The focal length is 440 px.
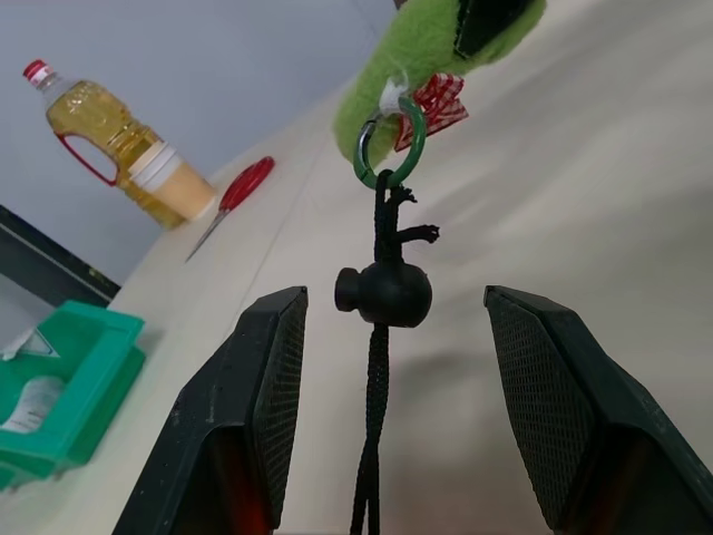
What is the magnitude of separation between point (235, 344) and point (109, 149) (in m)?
0.631

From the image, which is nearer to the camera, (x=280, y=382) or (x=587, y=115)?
(x=280, y=382)

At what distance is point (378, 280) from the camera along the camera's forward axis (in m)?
0.100

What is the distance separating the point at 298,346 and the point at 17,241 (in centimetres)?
89.0

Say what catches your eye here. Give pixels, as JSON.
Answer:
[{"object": "dark cord", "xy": [373, 378]}, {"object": "black cord stopper", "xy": [383, 297]}]

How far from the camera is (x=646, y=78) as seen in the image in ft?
0.656

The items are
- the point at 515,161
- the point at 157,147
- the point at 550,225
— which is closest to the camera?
the point at 550,225

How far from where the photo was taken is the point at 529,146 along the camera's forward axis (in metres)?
0.223

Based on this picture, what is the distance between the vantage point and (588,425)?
62mm

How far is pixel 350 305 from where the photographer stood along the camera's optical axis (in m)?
0.106

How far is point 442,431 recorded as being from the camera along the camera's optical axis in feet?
0.470

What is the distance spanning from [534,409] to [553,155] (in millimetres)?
160

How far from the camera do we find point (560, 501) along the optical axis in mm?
69

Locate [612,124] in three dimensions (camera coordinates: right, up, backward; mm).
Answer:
(113, 63, -194)

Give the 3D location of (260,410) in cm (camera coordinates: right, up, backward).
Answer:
(-1.4, -2.1, -6.4)

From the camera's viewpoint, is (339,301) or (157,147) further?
(157,147)

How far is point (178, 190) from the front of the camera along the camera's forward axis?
1.963ft

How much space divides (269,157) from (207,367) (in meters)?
0.531
